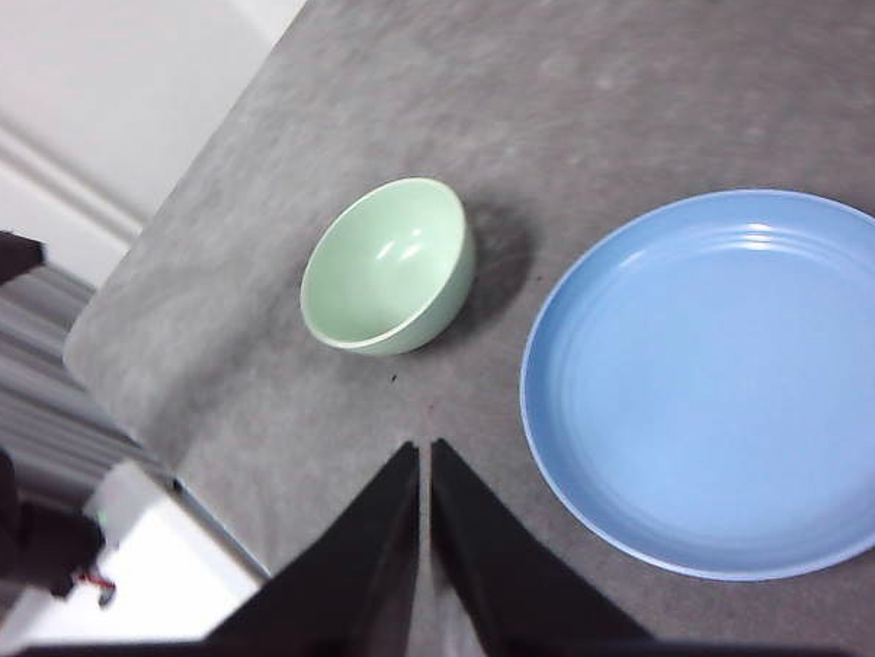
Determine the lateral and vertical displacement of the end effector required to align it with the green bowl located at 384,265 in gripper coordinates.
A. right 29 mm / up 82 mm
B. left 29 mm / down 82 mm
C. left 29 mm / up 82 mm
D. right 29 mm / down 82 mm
B

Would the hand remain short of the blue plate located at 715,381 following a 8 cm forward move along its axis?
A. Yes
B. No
A

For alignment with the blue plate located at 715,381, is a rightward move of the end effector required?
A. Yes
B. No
A

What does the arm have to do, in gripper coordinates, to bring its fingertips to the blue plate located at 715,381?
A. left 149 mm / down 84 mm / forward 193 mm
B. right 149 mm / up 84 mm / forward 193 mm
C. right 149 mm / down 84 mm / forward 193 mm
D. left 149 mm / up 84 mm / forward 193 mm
C

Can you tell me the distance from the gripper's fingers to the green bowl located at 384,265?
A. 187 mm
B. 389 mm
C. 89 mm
B

